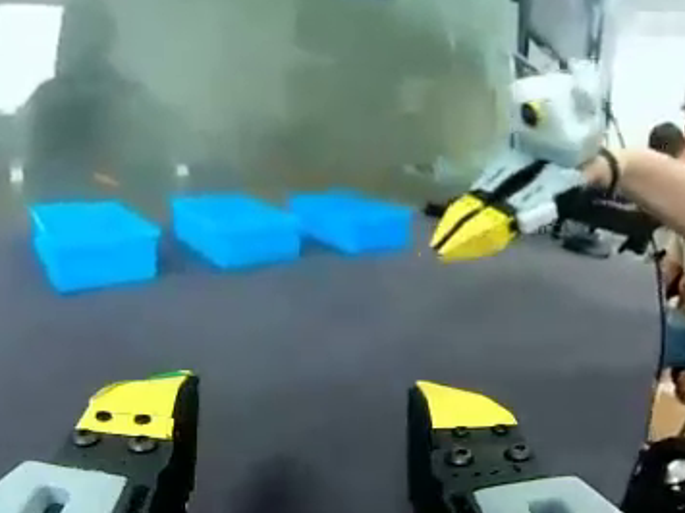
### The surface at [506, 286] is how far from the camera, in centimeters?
50.2 centimetres.

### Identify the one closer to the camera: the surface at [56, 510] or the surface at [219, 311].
The surface at [56, 510].

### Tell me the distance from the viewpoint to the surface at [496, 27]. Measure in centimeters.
119.7 centimetres.

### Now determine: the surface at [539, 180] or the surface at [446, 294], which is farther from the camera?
The surface at [446, 294].

